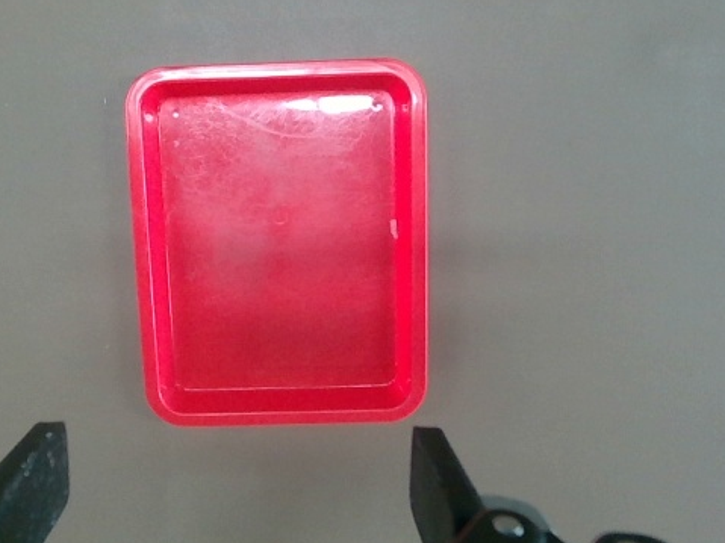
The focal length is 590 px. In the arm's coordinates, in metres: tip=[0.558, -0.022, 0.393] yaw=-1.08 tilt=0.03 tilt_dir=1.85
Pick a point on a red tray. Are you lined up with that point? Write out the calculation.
Red tray: pixel (282, 217)
Where the gripper would land: (282, 242)
Gap right in the image: about 0.000 m
Gap up in the image: about 0.025 m
Image right, in the arm's axes = (cos(yaw), sin(yaw)) = (cos(-1.08), sin(-1.08)) = (0.471, -0.882)
Image up, in the arm's axes = (-sin(yaw), cos(yaw)) = (0.882, 0.471)
Move = gap right * image right + gap up * image up = 0.000 * (0.471, -0.882) + 0.025 * (0.882, 0.471) = (0.022, 0.012) m
Goal = tip + move = (0.558, -0.022) + (0.022, 0.012) = (0.580, -0.010) m
Distance to move = sqrt(0.022^2 + 0.012^2) = 0.025 m
Lined up (within 0.02 m)? 0.025 >= 0.02, so no
